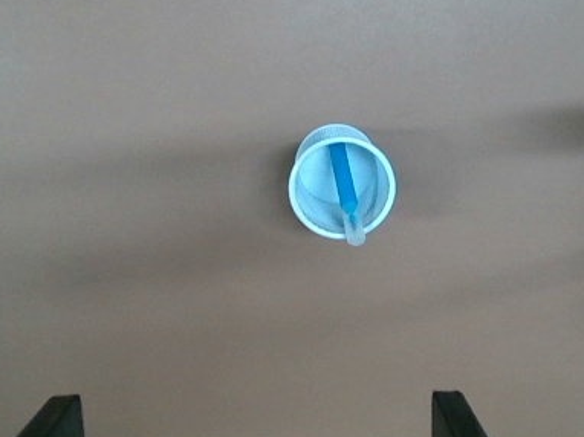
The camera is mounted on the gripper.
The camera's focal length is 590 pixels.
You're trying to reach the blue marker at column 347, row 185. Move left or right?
right
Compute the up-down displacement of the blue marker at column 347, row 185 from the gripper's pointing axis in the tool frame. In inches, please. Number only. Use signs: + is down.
-0.6
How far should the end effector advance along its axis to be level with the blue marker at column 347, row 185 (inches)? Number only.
15.9
